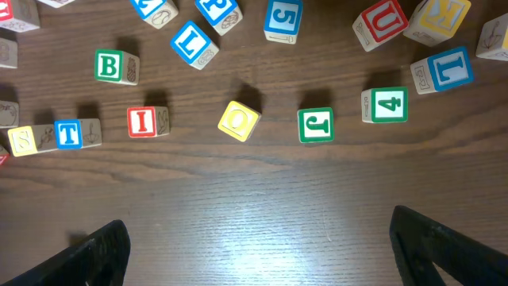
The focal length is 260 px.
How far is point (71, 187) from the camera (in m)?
0.307
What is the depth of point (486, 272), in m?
0.057
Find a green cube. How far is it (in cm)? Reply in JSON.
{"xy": [117, 64], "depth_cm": 25.0}
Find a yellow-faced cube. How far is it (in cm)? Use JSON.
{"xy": [240, 117], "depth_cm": 23.9}
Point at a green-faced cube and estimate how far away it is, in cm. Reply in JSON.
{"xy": [385, 102], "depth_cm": 22.1}
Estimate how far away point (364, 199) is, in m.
0.262
